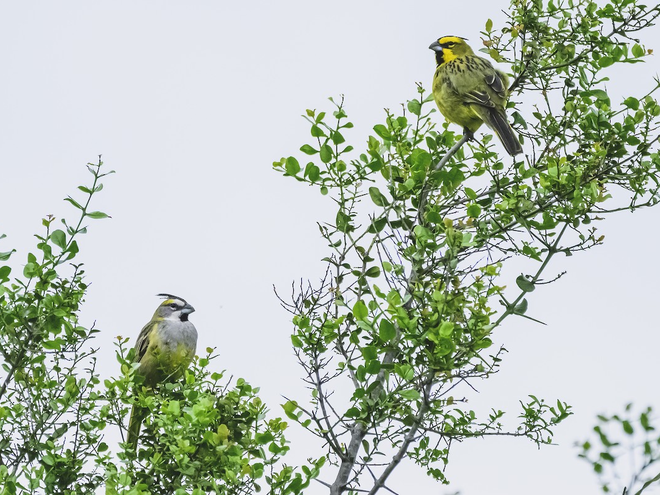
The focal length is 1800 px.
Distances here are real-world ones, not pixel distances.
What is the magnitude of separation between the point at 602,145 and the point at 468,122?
16.6ft

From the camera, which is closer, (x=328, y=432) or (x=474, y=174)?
(x=328, y=432)

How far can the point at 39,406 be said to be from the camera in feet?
27.6

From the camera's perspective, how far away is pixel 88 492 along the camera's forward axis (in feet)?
26.5

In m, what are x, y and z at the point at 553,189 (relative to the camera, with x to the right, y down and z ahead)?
(0.99, -0.26, 7.94)

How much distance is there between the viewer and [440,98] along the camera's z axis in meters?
14.1

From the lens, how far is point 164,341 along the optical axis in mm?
14270

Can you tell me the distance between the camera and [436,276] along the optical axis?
25.4 ft

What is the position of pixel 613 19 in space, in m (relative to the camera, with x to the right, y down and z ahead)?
(1.54, -1.24, 9.75)

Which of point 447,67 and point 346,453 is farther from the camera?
point 447,67

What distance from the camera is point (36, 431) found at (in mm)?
8246

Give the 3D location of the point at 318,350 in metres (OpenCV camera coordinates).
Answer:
(-0.05, 0.45, 7.91)

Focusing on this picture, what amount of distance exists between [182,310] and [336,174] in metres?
7.00

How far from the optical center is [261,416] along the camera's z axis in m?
8.33

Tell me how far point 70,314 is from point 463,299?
7.11 feet

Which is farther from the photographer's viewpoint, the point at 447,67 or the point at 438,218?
the point at 447,67

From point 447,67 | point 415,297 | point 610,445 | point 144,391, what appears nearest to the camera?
point 610,445

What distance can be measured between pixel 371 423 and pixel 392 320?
1.65 feet

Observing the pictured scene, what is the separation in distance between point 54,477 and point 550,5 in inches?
150

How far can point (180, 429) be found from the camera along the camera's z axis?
7729 millimetres

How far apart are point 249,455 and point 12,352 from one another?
1267 mm

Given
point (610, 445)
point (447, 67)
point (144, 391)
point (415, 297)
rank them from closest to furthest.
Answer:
point (610, 445)
point (415, 297)
point (144, 391)
point (447, 67)

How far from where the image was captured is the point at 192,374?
9.22 metres
